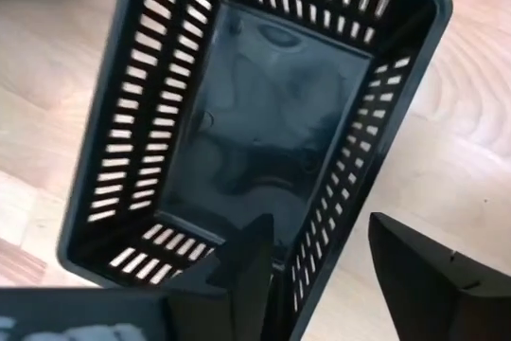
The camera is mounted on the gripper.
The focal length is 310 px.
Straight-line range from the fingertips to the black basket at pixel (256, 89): 0.08 m.
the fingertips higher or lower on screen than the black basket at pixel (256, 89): Lower.
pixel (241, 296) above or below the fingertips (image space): Below.
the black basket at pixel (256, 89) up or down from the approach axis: Up.
